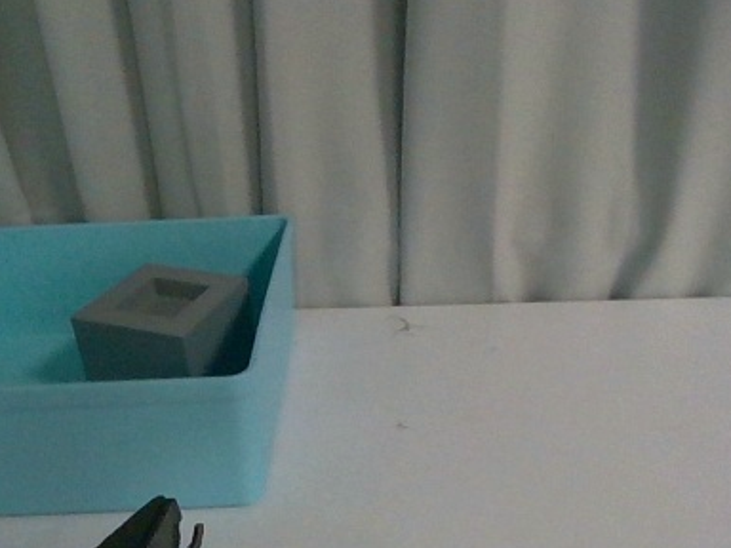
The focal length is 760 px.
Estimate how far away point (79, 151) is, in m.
0.590
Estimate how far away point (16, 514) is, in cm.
46.8
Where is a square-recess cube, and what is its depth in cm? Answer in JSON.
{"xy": [172, 322], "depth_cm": 50.1}
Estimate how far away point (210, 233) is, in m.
0.612
